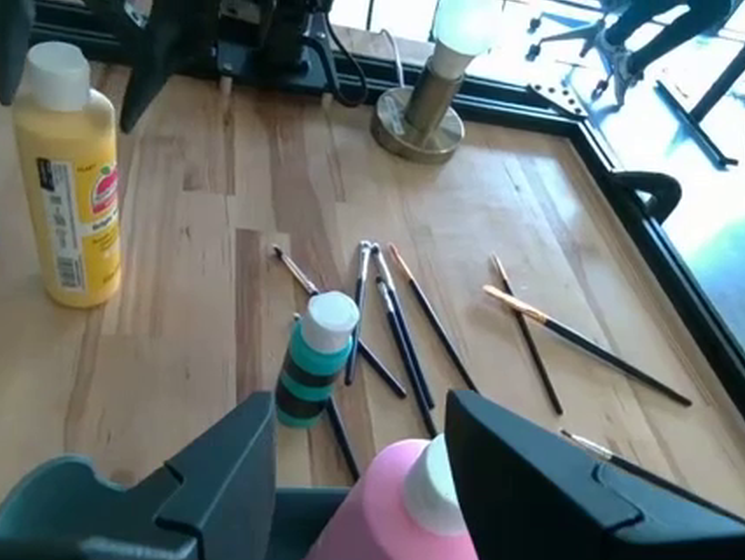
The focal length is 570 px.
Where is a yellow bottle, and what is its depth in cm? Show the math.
Location: (63, 112)
Opposite edges: (23, 177), (117, 172)
Span in the image = sqrt((117 - 23)^2 + (177 - 172)^2) = 94 px
Actual span ≈ 4.8 cm
Distance = focal length * actual span / span in the image = 570 * 4.8 / 94 = 29.1 cm
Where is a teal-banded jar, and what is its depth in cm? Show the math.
Location: (319, 347)
Opposite edges: (288, 351), (341, 367)
Span in the image = sqrt((341 - 288)^2 + (367 - 351)^2) = 55 px
Actual span ≈ 3.0 cm
Distance = focal length * actual span / span in the image = 570 * 3.0 / 55 = 31.1 cm
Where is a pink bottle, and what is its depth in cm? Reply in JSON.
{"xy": [394, 552], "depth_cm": 18.0}
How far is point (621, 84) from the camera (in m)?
2.877
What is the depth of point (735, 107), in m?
3.137
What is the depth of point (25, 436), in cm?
31.4
